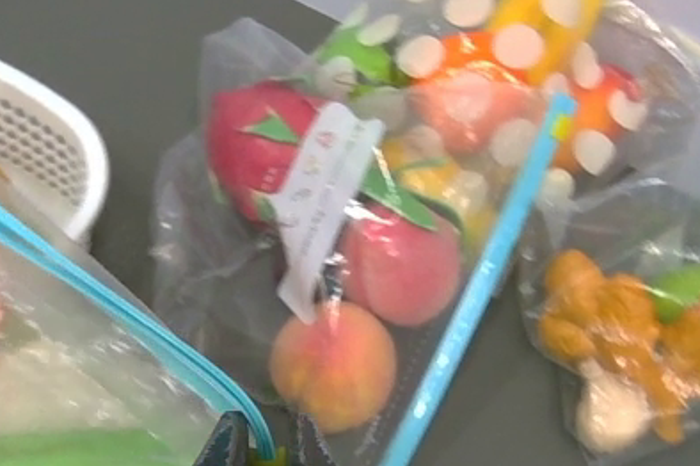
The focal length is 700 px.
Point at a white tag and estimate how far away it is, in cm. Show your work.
Pixel: (338, 144)
Opposite edges: (279, 292), (348, 109)
Span in pixels = sqrt((348 - 279)^2 + (292 - 109)^2) = 196 px
Actual span: about 10.9 cm
Depth = focal length * actual span / span in pixels = 700 * 10.9 / 196 = 38.9 cm
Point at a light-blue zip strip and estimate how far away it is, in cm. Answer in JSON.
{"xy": [516, 210], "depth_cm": 40.9}
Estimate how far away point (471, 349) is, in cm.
46.4
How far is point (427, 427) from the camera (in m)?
0.438
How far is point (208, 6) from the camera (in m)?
0.586
